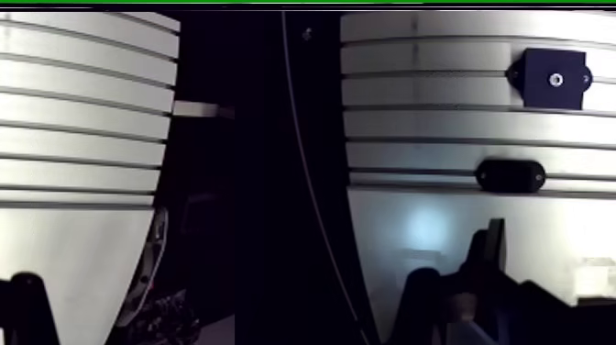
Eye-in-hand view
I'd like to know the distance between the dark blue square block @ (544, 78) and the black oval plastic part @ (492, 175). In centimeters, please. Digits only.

12.6

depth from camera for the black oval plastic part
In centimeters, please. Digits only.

35.4

